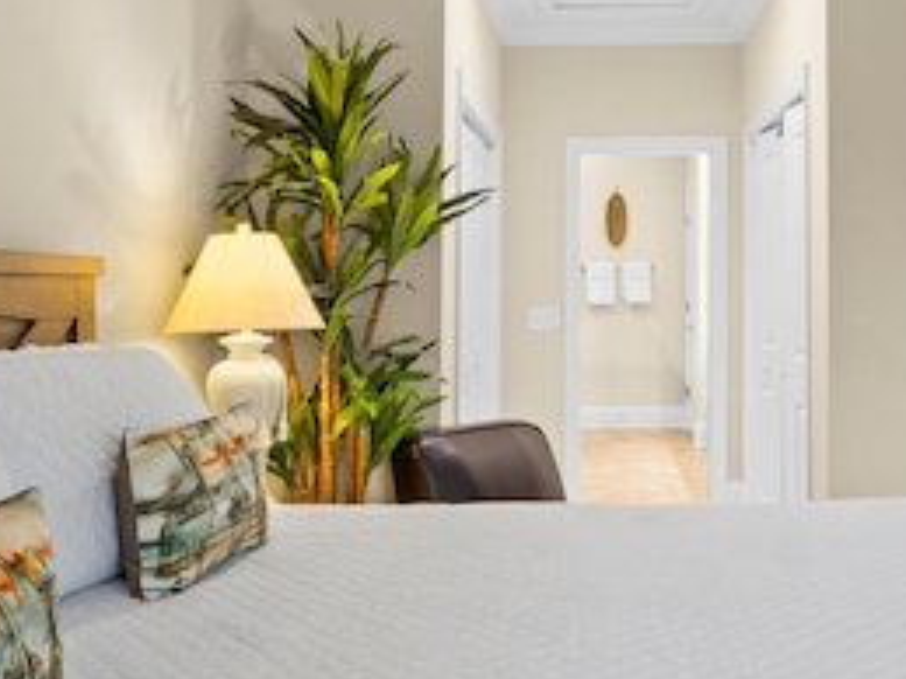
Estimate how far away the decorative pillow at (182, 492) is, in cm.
166.8
